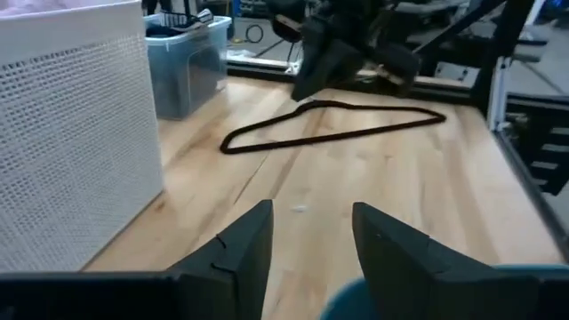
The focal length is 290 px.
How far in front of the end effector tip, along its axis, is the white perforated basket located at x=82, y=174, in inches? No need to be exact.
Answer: About 6 in.
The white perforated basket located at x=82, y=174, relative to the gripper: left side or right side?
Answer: It's left for the white perforated basket located at x=82, y=174.
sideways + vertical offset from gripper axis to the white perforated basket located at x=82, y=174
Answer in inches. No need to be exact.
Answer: The alignment correction needed for the white perforated basket located at x=82, y=174 in the gripper's own frame is 8 in left and 2 in down.
